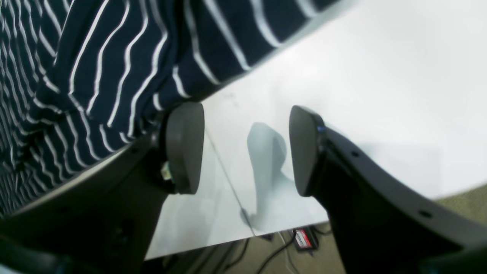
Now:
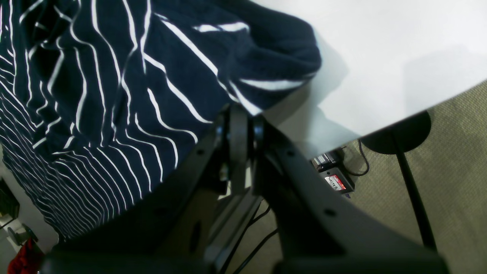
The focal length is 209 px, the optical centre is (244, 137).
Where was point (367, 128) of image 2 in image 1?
hidden
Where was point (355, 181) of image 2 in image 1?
[320, 239]
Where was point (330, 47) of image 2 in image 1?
[382, 137]
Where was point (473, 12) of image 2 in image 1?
[483, 142]
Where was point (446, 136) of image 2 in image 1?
hidden
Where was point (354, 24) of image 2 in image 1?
[403, 127]
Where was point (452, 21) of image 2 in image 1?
[470, 144]
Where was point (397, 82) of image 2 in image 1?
[426, 174]
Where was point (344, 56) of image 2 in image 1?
[390, 146]
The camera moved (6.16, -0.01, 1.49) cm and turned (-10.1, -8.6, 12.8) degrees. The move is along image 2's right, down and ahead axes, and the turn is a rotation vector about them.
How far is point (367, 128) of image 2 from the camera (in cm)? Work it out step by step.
In image 1: hidden, so can't triangulate
Depth: about 11.1 cm
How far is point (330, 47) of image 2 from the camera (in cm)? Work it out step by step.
In image 1: (382, 137)
Lens distortion: small
Without the rotation = (382, 137) rotated by (10.1, 8.6, -12.8) degrees = (429, 58)
Disparity in x = 429 - 330 = 99 px
Pixels from centre = 429 - 244 = 185 px
Depth = (focal length * move right - pixels from centre * move ahead) / disparity = (209 * 6.16 - 185 * 1.49) / 99 = (1287.44 - 275.65) / 99 = 1011.79 / 99 = 10.2 cm
